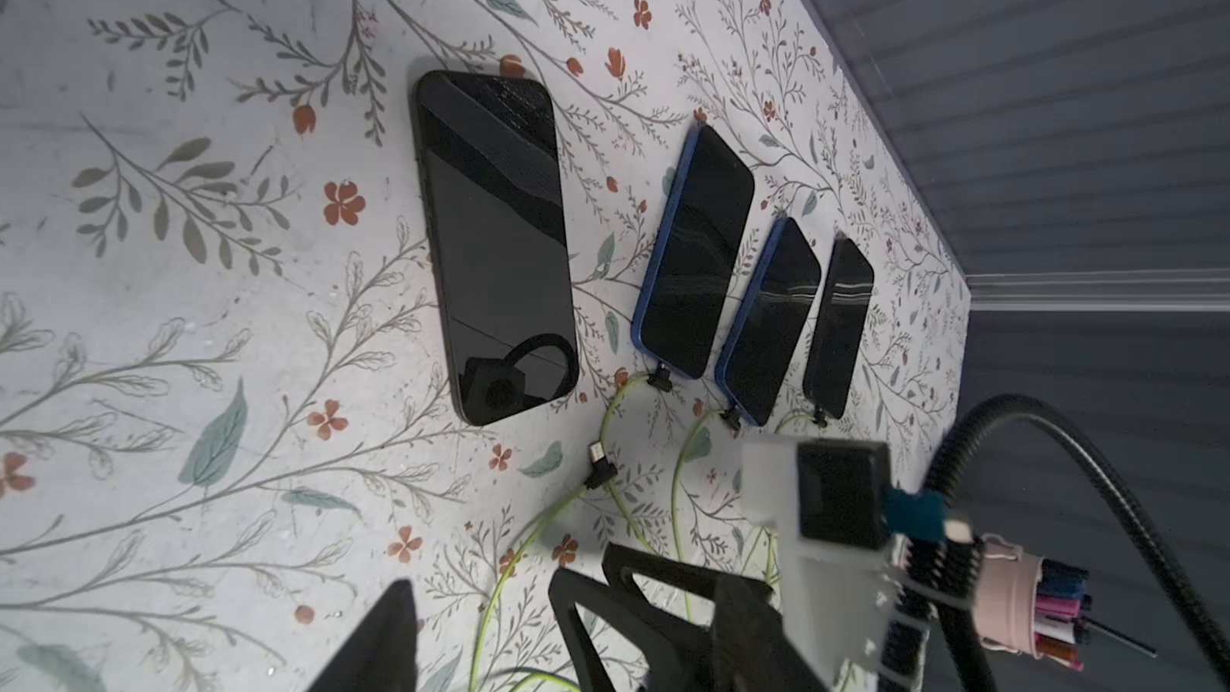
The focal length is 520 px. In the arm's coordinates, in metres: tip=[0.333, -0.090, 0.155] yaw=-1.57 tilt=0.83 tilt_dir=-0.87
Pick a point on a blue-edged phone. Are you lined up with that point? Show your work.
Blue-edged phone: pixel (769, 321)
Spot straight below the gripper: (331, 456)
Error right in the image ≈ 0.311 m
Error up in the image ≈ 0.049 m
Image right, in the arm's axes = (cos(yaw), sin(yaw)) = (cos(-1.57), sin(-1.57)) = (0.001, -1.000)
Image up, in the arm's axes = (-sin(yaw), cos(yaw)) = (1.000, 0.001)
Move = error right * image right + error up * image up = 0.311 * (0.001, -1.000) + 0.049 * (1.000, 0.001) = (0.049, -0.311) m
New position = tip + move = (0.333, -0.090) + (0.049, -0.311) = (0.382, -0.401) m
Distance to move = sqrt(0.049^2 + (-0.311)^2) = 0.315 m
Lined up (within 0.02 m)? 0.315 >= 0.02, so no
